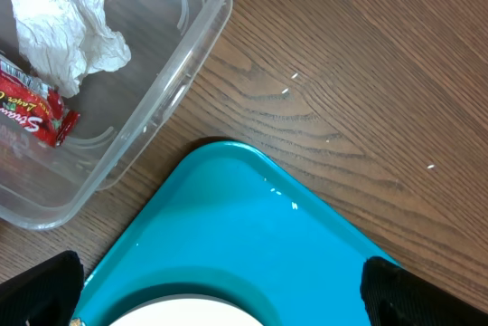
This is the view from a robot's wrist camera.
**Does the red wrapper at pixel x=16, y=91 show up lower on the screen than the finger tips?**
no

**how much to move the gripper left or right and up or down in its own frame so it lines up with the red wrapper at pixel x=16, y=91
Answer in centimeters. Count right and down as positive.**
[-13.5, -3.1]

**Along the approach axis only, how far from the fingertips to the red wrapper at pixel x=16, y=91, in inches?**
4.8

